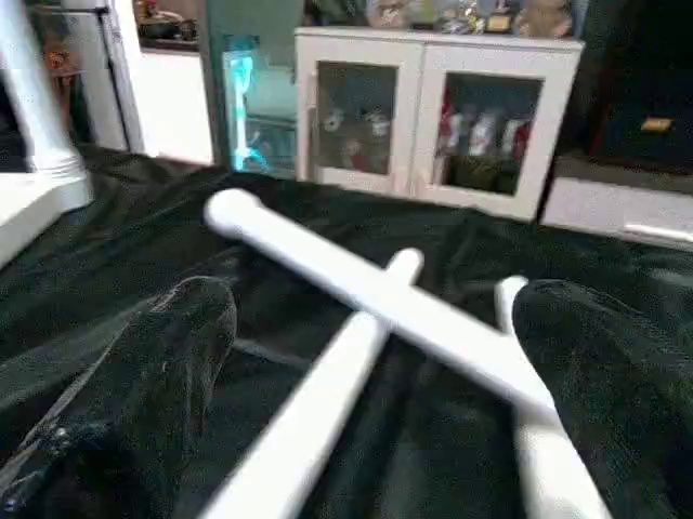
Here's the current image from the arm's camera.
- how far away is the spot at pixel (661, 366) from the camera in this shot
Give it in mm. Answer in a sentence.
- From the lens, the spot at pixel (661, 366) is about 67mm away.
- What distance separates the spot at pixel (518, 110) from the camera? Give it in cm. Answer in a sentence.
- The depth of the spot at pixel (518, 110) is 102.0cm.
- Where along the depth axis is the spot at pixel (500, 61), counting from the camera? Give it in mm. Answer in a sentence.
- The spot at pixel (500, 61) is at a depth of 953mm.
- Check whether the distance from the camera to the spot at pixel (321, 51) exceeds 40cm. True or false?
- True
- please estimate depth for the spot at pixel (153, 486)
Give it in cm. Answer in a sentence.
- The camera sees the spot at pixel (153, 486) at a depth of 6.5cm.
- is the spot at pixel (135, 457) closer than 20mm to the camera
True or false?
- False
